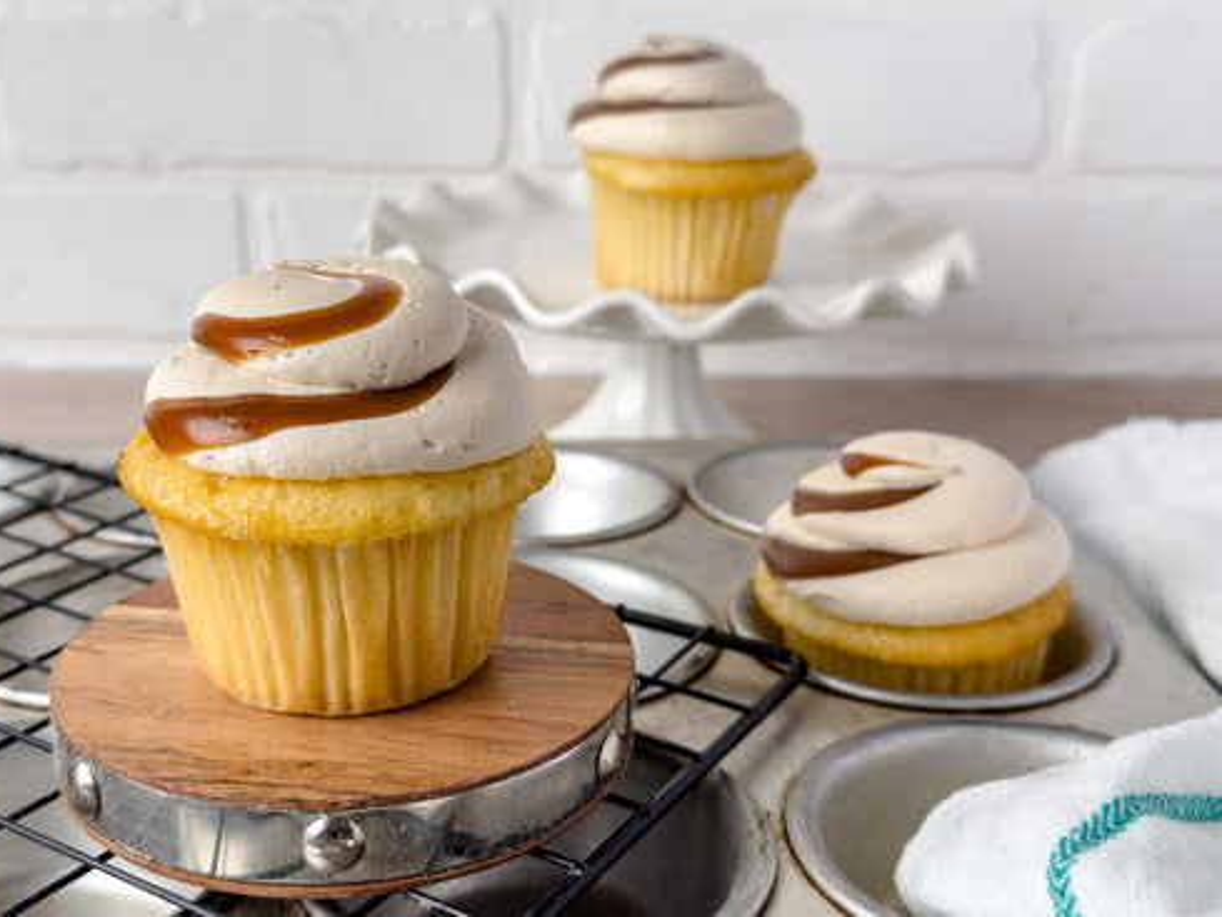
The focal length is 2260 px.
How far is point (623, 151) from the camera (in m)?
0.590
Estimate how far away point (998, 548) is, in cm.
47.1
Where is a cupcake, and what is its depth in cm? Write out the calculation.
Pixel: (341, 483)
Edges: (331, 713), (351, 258)
Size in pixels = sqrt((351 - 331)^2 + (713 - 258)^2) = 455 px
Real size ≈ 7.9 cm
Depth = focal length * real size / size in pixels = 2260 * 7.9 / 455 = 39.2 cm
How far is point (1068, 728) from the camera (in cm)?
45.5
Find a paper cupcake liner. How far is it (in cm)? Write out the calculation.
Pixel: (341, 613)
Edges: (186, 620), (501, 605)
Size in pixels = sqrt((501 - 186)^2 + (620 - 605)^2) = 315 px
Real size ≈ 5.7 cm
Depth = focal length * real size / size in pixels = 2260 * 5.7 / 315 = 40.9 cm
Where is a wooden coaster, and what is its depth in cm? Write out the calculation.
Pixel: (336, 760)
Edges: (61, 770), (625, 730)
Size in pixels = sqrt((625 - 61)^2 + (770 - 730)^2) = 565 px
Real size ≈ 9.9 cm
Depth = focal length * real size / size in pixels = 2260 * 9.9 / 565 = 39.6 cm
